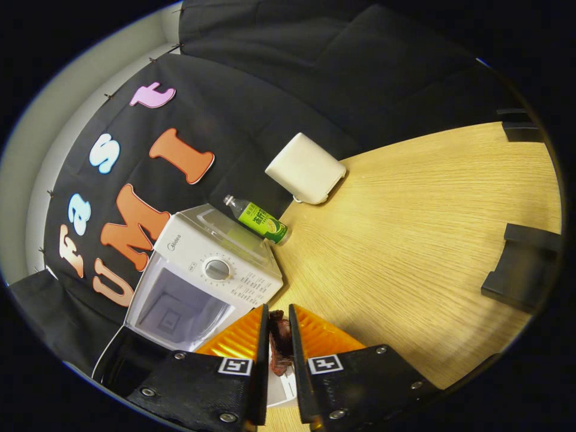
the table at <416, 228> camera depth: 16cm
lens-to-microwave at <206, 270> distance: 27cm
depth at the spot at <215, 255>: 27cm
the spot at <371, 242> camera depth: 21cm
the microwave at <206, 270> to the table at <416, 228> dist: 29cm
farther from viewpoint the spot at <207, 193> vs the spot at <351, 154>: the spot at <351, 154>
